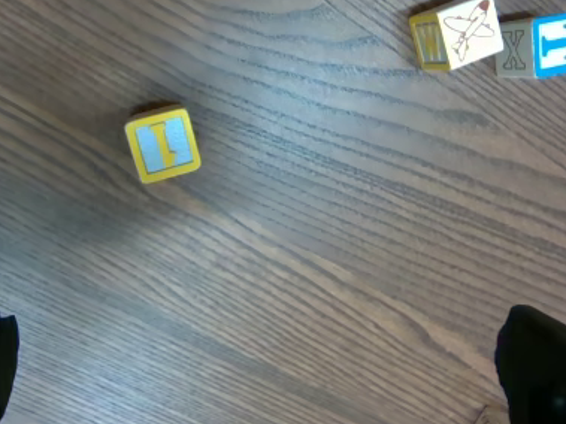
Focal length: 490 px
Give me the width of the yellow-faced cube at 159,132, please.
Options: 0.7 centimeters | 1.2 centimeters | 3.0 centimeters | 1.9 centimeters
3.0 centimeters
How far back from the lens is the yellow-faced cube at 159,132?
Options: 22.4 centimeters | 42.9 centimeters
22.4 centimeters
